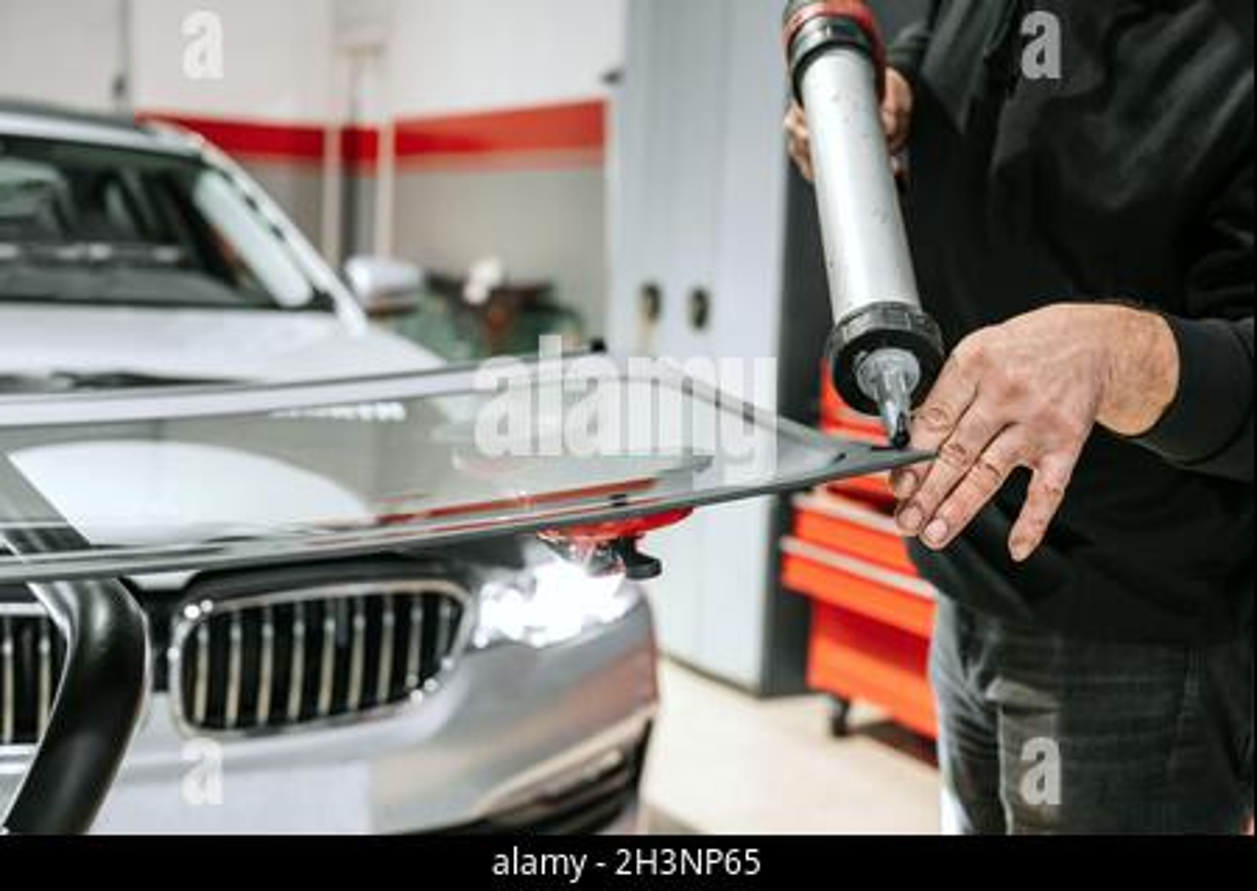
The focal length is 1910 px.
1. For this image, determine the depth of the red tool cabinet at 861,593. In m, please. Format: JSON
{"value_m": 3.70}
